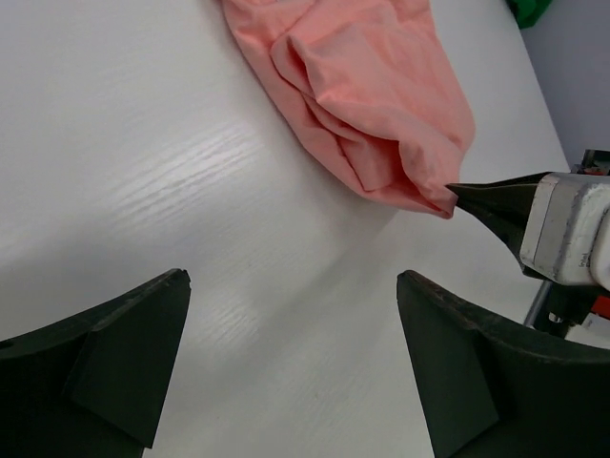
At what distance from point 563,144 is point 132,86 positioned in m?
0.800

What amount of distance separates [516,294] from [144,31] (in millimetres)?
520

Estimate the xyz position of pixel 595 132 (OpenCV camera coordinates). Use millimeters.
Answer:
(539, -191, 691)

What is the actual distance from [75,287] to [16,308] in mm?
27

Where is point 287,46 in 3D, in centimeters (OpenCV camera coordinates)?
(-1.4, -13.2, 26.1)

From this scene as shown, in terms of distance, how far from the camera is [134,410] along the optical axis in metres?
0.103

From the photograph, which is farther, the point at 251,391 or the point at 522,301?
the point at 522,301

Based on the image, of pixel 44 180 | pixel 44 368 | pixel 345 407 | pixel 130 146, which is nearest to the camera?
pixel 44 368

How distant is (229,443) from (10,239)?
17.5 cm

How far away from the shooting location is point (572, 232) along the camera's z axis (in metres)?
0.136

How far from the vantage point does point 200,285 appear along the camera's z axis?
0.796 feet

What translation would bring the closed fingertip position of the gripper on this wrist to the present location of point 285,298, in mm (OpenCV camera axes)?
(-11, 32, 132)

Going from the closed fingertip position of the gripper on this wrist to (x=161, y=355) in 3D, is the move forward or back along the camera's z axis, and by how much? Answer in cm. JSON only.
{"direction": "back", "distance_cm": 2.8}

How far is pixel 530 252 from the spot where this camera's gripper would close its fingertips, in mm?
101

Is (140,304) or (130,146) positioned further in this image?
(130,146)

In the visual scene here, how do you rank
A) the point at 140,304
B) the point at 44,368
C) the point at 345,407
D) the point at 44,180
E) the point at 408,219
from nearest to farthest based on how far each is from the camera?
the point at 44,368 → the point at 140,304 → the point at 44,180 → the point at 345,407 → the point at 408,219

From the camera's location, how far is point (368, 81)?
314 mm

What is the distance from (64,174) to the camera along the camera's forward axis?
20.4 cm

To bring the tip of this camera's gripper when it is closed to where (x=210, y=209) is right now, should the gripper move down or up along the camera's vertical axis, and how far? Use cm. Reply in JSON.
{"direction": "up", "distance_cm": 3.3}

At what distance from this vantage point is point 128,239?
0.721 ft

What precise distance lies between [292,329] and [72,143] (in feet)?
0.614

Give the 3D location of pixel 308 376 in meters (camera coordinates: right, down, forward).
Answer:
(0.001, 0.109, 0.285)

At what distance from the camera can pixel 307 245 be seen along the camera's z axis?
29.9cm

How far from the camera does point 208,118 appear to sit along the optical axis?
260 millimetres

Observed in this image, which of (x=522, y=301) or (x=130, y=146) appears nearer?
(x=130, y=146)

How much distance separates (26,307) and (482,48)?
0.601 metres

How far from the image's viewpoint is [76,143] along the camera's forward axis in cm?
20.9
